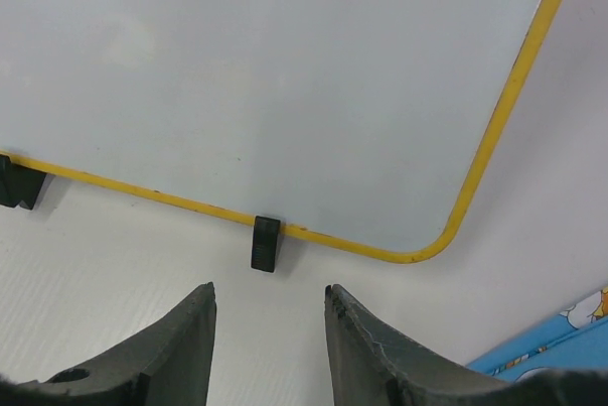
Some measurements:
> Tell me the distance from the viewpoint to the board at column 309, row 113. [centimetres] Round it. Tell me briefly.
About 18 cm from the camera.
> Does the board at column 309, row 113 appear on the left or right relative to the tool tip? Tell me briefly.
Going by the photo, right.
